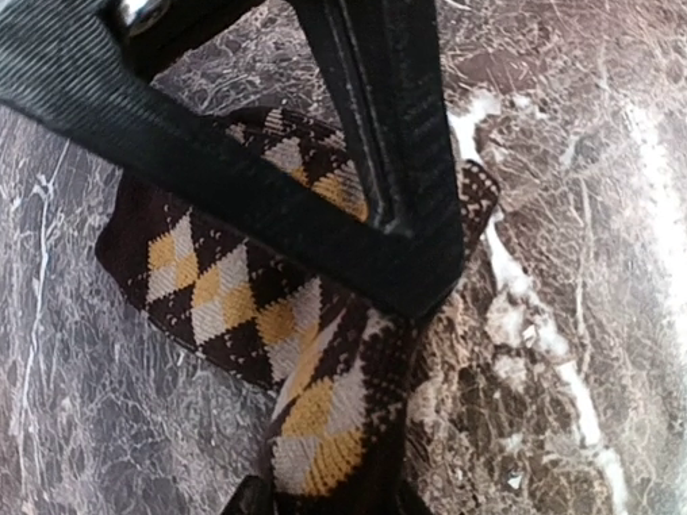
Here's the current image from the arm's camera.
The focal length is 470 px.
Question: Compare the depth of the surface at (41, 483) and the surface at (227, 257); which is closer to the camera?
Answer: surface at (227, 257)

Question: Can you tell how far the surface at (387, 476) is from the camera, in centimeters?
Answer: 7.9

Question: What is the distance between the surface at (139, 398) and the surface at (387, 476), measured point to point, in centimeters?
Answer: 13.5

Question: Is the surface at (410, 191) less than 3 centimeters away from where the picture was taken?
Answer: no

